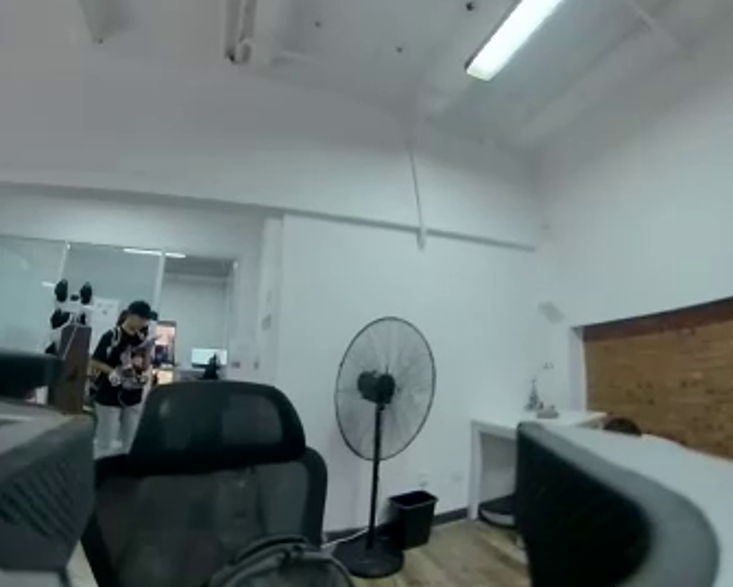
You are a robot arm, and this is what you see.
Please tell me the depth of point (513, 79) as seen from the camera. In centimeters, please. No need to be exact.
230 cm.

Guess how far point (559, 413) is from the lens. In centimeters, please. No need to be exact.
237 cm.

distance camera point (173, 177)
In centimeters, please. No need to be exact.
179 cm.

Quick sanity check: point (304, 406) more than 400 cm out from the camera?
No.

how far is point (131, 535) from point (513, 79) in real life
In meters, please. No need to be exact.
3.24 m.

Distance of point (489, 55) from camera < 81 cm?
No.

